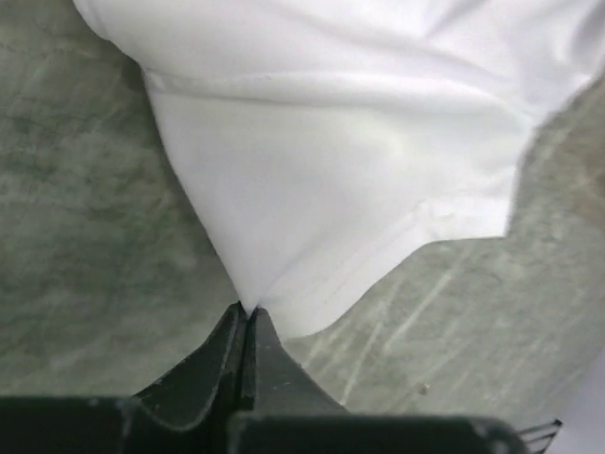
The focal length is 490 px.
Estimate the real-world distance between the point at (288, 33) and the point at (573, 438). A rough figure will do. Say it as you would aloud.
seventy-four centimetres
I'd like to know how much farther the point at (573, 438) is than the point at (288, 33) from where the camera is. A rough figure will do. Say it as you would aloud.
fifty-three centimetres
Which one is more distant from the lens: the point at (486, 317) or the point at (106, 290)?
the point at (486, 317)
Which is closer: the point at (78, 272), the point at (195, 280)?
the point at (78, 272)
